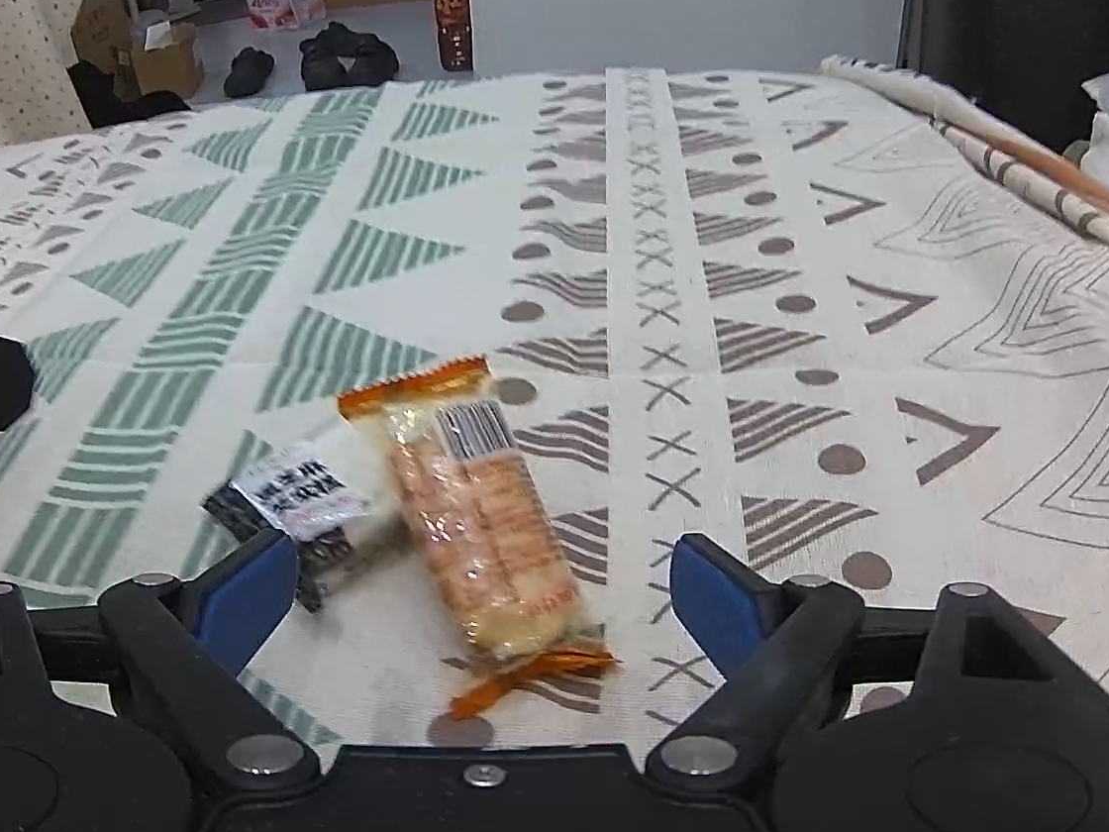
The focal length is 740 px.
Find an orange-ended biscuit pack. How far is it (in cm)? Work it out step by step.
Position in the image: (465, 490)
Opposite edges: (413, 536), (534, 486)
Span in pixels = sqrt((534 - 413)^2 + (536 - 486)^2) = 131 px
True span ≈ 3.8 cm
Distance = focal length * true span / span in pixels = 740 * 3.8 / 131 = 21.5 cm
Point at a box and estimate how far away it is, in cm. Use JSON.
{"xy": [174, 70], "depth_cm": 190.3}
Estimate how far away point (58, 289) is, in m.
0.404
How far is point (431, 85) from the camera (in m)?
0.561
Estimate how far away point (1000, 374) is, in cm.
25.4
